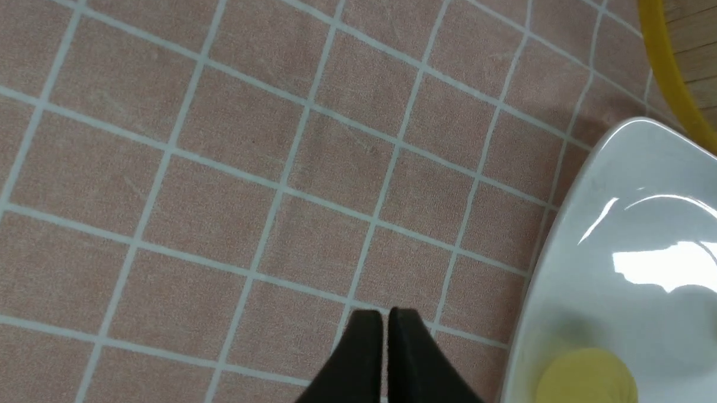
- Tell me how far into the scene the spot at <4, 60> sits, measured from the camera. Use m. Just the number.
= 0.192
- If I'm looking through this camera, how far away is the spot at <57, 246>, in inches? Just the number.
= 7.8
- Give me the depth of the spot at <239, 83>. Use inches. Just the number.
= 8.8
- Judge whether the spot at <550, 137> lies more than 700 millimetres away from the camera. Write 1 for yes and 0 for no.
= 0
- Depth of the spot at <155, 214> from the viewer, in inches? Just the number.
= 8.3
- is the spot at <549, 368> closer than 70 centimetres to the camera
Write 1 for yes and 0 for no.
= 1
